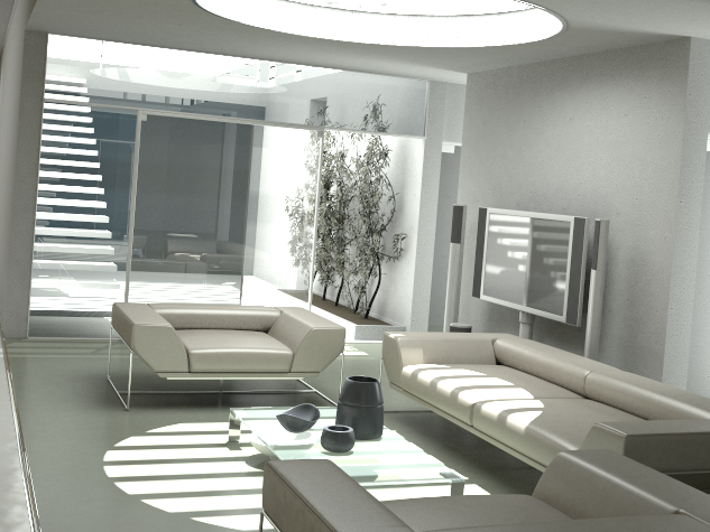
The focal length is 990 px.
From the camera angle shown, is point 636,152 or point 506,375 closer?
point 506,375

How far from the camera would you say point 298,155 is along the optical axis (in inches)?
377

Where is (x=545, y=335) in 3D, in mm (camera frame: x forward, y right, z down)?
(7839, 1502, 545)

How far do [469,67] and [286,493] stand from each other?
20.3 ft

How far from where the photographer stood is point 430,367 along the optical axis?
651 cm

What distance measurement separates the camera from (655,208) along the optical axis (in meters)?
6.62

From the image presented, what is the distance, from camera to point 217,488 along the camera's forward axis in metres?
5.06

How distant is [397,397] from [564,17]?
3.11m

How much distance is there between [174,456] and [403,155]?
5675mm

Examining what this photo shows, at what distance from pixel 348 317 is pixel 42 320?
3.38 meters

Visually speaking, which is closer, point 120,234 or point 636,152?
point 636,152

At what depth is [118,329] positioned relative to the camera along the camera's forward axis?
704 centimetres

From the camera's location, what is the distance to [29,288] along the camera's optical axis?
29.1 feet

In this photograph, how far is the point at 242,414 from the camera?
228 inches

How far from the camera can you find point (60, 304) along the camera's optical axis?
897 centimetres

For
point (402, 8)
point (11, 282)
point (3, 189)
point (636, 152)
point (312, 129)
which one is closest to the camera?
point (636, 152)

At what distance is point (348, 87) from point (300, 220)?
139cm

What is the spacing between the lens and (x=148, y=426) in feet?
20.3

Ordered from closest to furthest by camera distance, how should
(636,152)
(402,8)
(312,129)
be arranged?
(636,152) < (402,8) < (312,129)

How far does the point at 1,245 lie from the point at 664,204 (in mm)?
7273

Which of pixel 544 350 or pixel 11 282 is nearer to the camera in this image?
pixel 544 350

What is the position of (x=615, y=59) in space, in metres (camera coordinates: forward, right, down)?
(7.09, 1.88, -1.49)

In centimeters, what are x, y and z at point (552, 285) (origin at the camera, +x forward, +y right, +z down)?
(736, 146, 14)
